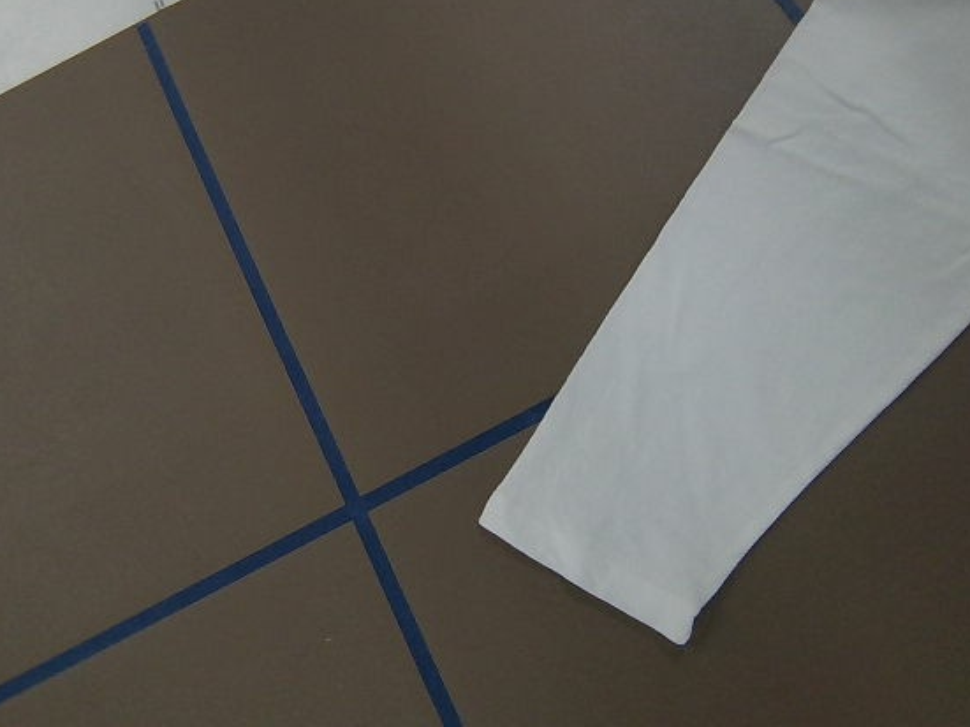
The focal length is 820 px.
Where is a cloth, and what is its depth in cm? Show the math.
Location: (833, 247)
Opposite edges: (700, 176), (950, 341)
Apparent size = √((950 - 700)² + (341 - 176)²) = 300 px
Real size ≈ 17.2 cm
Distance from the camera = focal length × real size / apparent size = 820 × 17.2 / 300 = 47.0 cm
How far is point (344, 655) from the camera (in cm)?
46.9
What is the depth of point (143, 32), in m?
0.615
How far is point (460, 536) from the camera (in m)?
0.479
